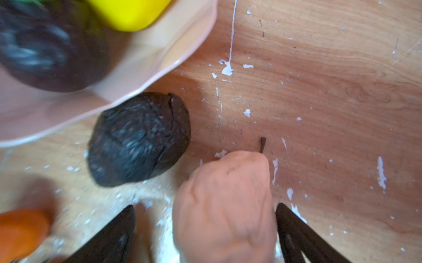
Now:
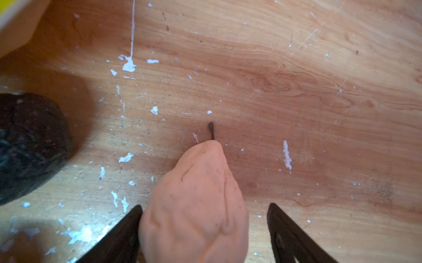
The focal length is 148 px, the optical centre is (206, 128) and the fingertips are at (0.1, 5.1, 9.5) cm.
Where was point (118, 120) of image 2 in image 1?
[216, 119]
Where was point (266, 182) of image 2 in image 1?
[354, 198]
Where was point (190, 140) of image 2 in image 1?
[278, 144]
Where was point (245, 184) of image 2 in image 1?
[331, 196]
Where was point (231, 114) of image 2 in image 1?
[321, 122]
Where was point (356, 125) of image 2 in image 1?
out of view
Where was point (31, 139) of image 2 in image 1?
[181, 132]
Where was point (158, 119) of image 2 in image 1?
[250, 121]
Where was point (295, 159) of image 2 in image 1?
[391, 179]
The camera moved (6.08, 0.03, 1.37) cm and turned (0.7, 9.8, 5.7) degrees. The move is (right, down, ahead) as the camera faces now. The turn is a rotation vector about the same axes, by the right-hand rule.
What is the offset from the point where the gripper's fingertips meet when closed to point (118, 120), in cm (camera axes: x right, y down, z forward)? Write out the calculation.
In image 1: (216, 119)
Lens distortion: small
With the camera's turn undone = (216, 119) rotated by (-0.7, -9.8, -5.7) degrees = (190, 121)
Disparity in x = 190 − 118 = 72 px
Pixels from centre = 190 − 206 = -16 px
Depth = (focal length × move right − pixels from centre × move ahead) / disparity = (148 × 6.08 − (-16) × 1.37) / 72 = (899.84 − (-21.92)) / 72 = 921.76 / 72 = 12.8 cm
Right of the camera = (x − centre x) × depth / focal length = (118 − 206) × 12.8 / 148 = -7.6 cm
Down from the camera = (y − centre y) × depth / focal length = (120 − 128) × 12.8 / 148 = -0.7 cm
Offset = (right, down, depth) − fingertips = (-7.6, -0.7, 12.8) − (0.1, 5.1, 9.5) = (-7.7, -5.8, 3.3) cm
Would closing now pinch that exact spot? no
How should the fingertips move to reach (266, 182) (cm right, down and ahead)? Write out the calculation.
In image 1: (354, 198)
Lens distortion: small
With the camera's turn undone = (354, 198) rotated by (-0.7, -9.8, -5.7) degrees = (316, 178)
Disparity in x = 316 − 266 = 50 px
Pixels from centre = 316 − 206 = 110 px
Depth = (focal length × move right − pixels from centre × move ahead) / disparity = (148 × 6.08 − 110 × 1.37) / 50 = (899.84 − 150.7) / 50 = 749.14 / 50 = 15.0 cm
Right of the camera ≈ 6.1 cm
Down from the camera ≈ 5.1 cm
Offset = (right, down, depth) − fingertips = (6.1, 5.1, 15.0) − (0.1, 5.1, 9.5) = (6.0, 0.0, 5.5) cm
Would closing now pinch that exact spot? no
